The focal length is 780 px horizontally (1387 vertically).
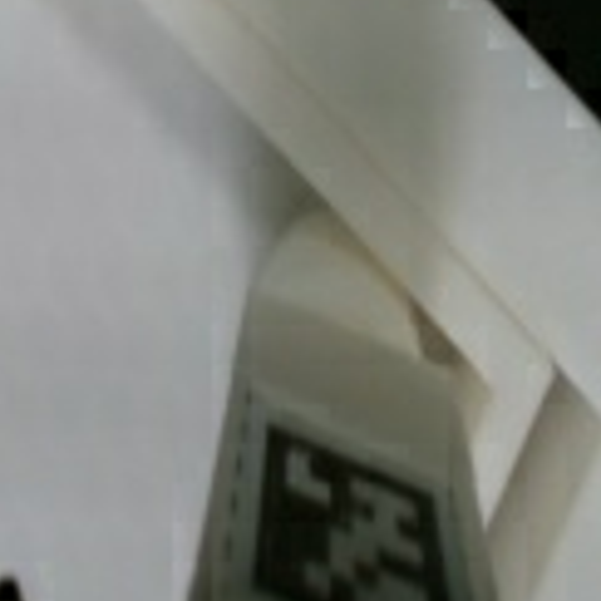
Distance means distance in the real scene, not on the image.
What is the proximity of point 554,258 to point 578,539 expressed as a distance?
1.03 inches

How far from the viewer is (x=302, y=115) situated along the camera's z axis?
0.382 feet

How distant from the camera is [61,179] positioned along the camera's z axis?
0.146 meters

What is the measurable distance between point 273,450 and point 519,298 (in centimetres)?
4.9

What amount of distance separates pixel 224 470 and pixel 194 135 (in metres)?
0.072

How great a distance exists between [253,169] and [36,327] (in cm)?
4.6

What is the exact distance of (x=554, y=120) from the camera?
0.376 feet

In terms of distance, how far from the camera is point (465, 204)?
117 millimetres

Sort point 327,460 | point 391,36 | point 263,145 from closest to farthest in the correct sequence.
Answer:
point 327,460, point 391,36, point 263,145

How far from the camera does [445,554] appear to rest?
0.084 m

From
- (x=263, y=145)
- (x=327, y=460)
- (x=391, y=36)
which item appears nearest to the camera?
(x=327, y=460)

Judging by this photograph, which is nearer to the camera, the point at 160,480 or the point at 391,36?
the point at 391,36

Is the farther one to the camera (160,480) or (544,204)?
(160,480)

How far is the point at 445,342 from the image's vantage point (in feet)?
0.408

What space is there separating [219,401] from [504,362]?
5.6 cm

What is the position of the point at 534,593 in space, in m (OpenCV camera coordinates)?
(0.037, 0.026, 0.126)

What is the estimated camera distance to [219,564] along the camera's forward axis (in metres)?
0.064

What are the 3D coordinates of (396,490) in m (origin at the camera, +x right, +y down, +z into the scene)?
(0.011, 0.012, 0.089)

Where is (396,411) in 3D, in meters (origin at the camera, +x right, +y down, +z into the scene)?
(0.012, 0.008, 0.101)

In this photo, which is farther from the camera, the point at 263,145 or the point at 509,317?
the point at 263,145

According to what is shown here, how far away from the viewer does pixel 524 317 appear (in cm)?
11.9

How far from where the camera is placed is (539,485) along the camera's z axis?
0.126 meters

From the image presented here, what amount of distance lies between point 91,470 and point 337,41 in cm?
7.3
